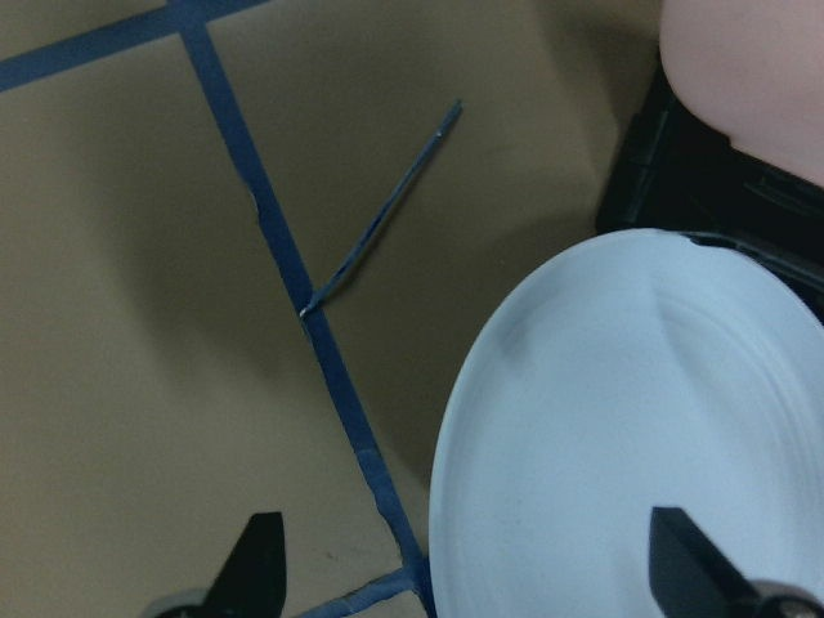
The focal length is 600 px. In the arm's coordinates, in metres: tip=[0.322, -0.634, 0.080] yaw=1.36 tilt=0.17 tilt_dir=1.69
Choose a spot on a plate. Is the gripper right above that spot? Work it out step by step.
Plate: at (645, 376)
Where the gripper would land: (444, 494)
Error right in the image ≈ 0.090 m
Error up in the image ≈ 0.025 m
Image right, in the arm's axes = (cos(yaw), sin(yaw)) = (cos(1.36), sin(1.36)) = (0.209, 0.978)
Image up, in the arm's axes = (-sin(yaw), cos(yaw)) = (-0.978, 0.209)
Move = error right × image right + error up × image up = 0.090 × (0.209, 0.978) + 0.025 × (-0.978, 0.209) = (-0.006, 0.093) m
New position = tip + move = (0.322, -0.634) + (-0.006, 0.093) = (0.316, -0.541) m
Length of the move = √((-0.006)² + 0.093²) = 0.093 m
Lined up (within 0.02 m)? 0.093 ≥ 0.02, so no
